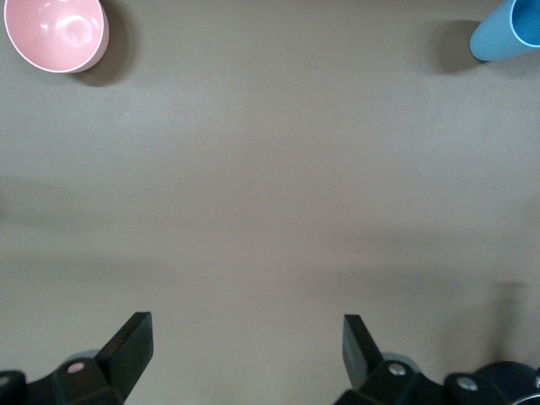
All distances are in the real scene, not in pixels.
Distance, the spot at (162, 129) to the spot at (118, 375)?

45.4 centimeters

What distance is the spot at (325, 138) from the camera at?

51.5 centimeters

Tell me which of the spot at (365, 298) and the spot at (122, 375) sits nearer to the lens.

the spot at (122, 375)

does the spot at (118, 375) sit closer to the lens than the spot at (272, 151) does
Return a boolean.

true

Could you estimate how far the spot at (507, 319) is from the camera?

56.0 centimeters

